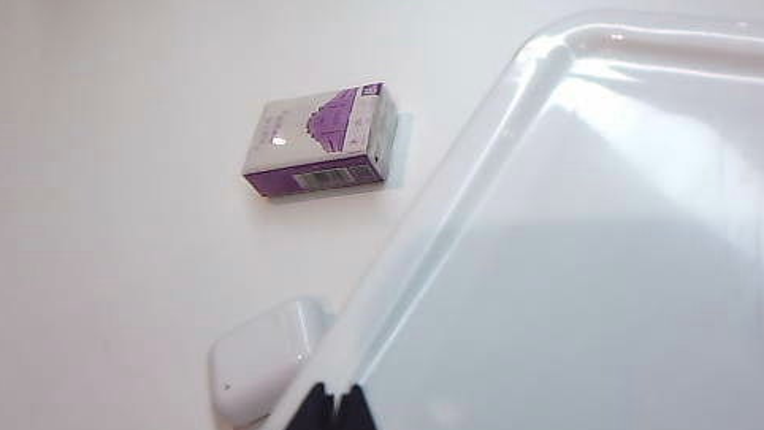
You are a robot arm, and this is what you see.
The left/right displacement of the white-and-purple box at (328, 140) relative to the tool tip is 1.5 inches left.
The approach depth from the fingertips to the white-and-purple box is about 10.1 inches.
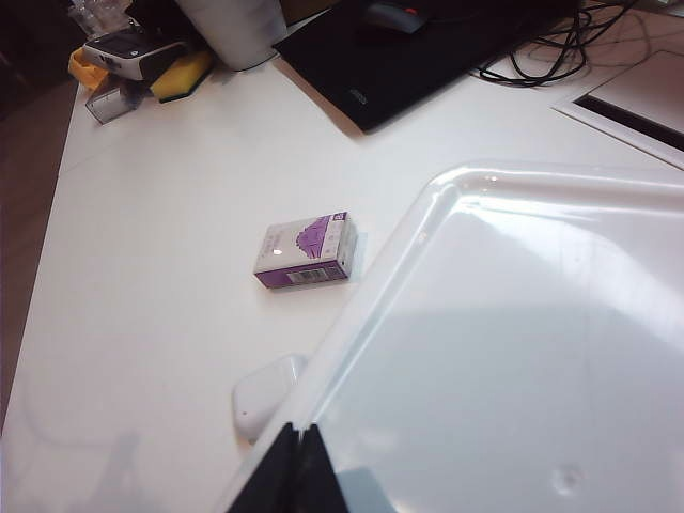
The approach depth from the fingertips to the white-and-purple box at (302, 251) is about 10.4 inches.
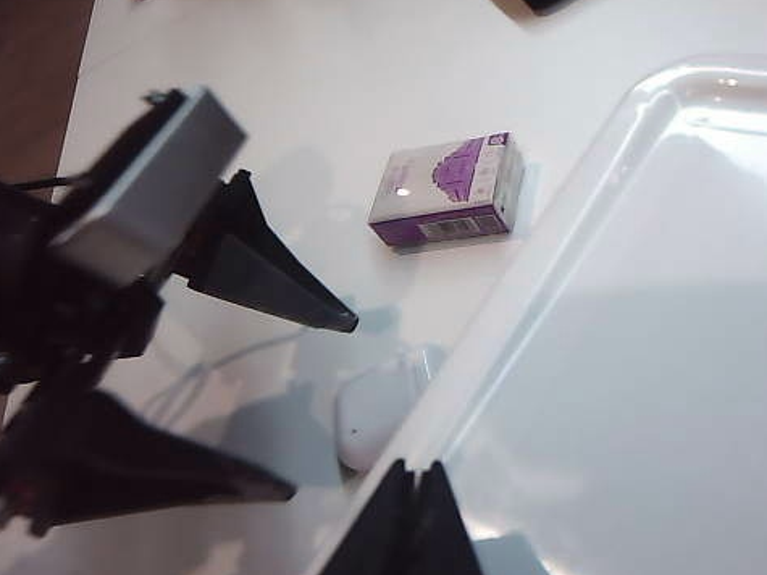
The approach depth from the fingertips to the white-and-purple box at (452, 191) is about 10.4 inches.
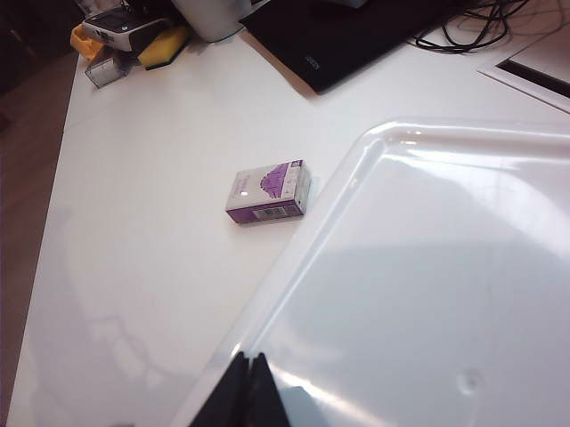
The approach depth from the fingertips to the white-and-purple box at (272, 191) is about 10.7 inches.
